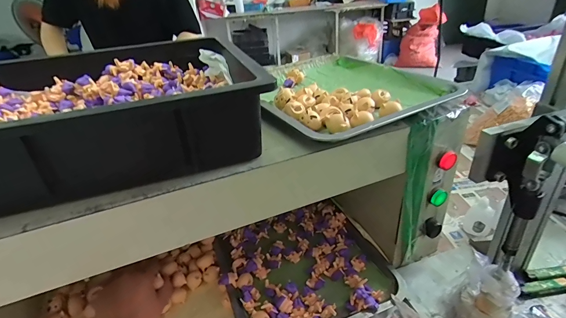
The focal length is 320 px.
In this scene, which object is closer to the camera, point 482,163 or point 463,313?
point 482,163

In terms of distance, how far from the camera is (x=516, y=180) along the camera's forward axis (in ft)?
1.135

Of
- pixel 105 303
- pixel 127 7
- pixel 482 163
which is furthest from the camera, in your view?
pixel 127 7

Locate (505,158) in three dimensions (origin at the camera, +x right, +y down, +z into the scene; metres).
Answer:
(0.232, -0.001, 0.339)

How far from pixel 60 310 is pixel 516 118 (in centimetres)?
101.4

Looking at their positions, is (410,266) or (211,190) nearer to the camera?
(211,190)

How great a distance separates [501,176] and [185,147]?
331 mm

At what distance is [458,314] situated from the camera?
0.460 m

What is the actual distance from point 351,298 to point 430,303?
126mm

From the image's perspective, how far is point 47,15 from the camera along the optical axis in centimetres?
102.7

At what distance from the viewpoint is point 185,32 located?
1065mm

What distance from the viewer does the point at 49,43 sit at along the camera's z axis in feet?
3.440

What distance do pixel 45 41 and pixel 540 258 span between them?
1.412m

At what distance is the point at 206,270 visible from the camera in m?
0.553

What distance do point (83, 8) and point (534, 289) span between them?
1304 mm

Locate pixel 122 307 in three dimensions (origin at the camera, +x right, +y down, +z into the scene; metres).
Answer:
(-0.218, 0.201, 0.440)

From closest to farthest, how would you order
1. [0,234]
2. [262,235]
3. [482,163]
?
[0,234] < [482,163] < [262,235]

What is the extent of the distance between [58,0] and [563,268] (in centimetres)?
140.5

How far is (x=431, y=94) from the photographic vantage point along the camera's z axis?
0.488 meters

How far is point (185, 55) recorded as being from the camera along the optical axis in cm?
53.4

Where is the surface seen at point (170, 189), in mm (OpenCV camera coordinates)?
(-115, 31, 331)

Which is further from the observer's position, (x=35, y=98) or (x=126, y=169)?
(x=35, y=98)

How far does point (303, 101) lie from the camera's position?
461 millimetres
